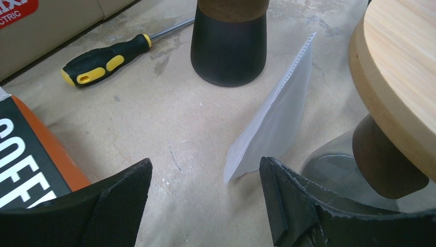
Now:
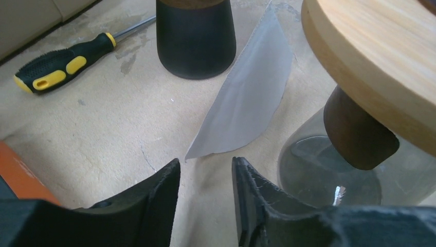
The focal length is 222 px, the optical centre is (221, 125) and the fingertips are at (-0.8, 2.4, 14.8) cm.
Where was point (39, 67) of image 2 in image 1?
[84, 63]
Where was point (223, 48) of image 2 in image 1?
[254, 59]
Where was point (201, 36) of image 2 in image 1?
[236, 47]
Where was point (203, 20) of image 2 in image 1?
[240, 32]
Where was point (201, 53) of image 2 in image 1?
[233, 63]
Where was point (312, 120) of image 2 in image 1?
[338, 140]
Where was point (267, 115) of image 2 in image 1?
[292, 128]
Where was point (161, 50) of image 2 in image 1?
[195, 55]
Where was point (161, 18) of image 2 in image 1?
[199, 27]
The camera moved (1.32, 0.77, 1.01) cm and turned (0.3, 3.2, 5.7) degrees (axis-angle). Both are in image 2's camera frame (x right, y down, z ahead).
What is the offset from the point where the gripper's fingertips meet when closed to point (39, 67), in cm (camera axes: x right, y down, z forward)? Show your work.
Same point in image 1: (84, 63)
Lens distortion: small
Corrected for the turn = (84, 63) rotated by (-0.3, -3.2, -5.7) degrees = (61, 77)
Shift in x = 61 − 39 = 22 px
Pixels from centre = 61 − 221 = -160 px
Depth = (focal length × move right − pixels from centre × move ahead) ÷ shift = (222 × 1.32 − (-160) × 1.01) ÷ 22 = (293.04 − (-161.6)) ÷ 22 = 454.64 ÷ 22 = 20.7 cm
Right of the camera ≈ -17.2 cm
Down from the camera ≈ -5.5 cm
From the fingertips = (right, down, depth) − fingertips = (-17.2, -5.5, 20.7) − (-0.8, 2.4, 14.8) = (-16.4, -7.9, 5.9) cm
If I closed now, would that point be between the fingertips? no
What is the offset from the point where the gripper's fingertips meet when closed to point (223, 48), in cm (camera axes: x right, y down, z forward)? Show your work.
Same point in image 1: (254, 59)
Lens distortion: small
Corrected for the turn = (254, 59) rotated by (-0.3, -3.2, -5.7) degrees = (235, 58)
Shift in x = 235 − 223 = 12 px
Pixels from centre = 235 − 221 = 14 px
Depth = (focal length × move right − pixels from centre × move ahead) ÷ shift = (222 × 1.32 − 14 × 1.01) ÷ 12 = (293.04 − 14.14) ÷ 12 = 278.9 ÷ 12 = 23.2 cm
Right of the camera = (x − centre x) × depth ÷ focal length = (223 − 221) × 23.2 ÷ 222 = 0.2 cm
Down from the camera = (y − centre y) × depth ÷ focal length = (48 − 125) × 23.2 ÷ 222 = -8.0 cm
From the fingertips = (right, down, depth) − fingertips = (0.2, -8.0, 23.2) − (-0.8, 2.4, 14.8) = (1.0, -10.4, 8.4) cm
If I closed now, would that point be between the fingertips? no
